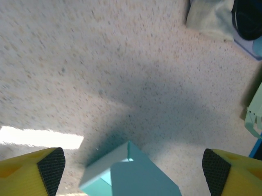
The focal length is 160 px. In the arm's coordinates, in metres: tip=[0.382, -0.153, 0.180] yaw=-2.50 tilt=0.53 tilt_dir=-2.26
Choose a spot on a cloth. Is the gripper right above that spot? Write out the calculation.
Cloth: at (209, 18)
Going straight down, the gripper lands at: (76, 87)
Error right in the picture ≈ 0.203 m
Error up in the picture ≈ 0.096 m
Picture right, in the arm's axes = (cos(yaw), sin(yaw)) = (cos(-2.50), sin(-2.50)) = (-0.801, -0.598)
Picture up, in the arm's axes = (-sin(yaw), cos(yaw)) = (0.598, -0.801)
Move = error right × picture right + error up × picture up = 0.203 × (-0.801, -0.598) + 0.096 × (0.598, -0.801) = (-0.105, -0.198) m
New position = tip + move = (0.382, -0.153) + (-0.105, -0.198) = (0.277, -0.351) m
Distance to move = √((-0.105)² + (-0.198)²) = 0.224 m
Lined up (within 0.02 m)? 0.224 ≥ 0.02, so no
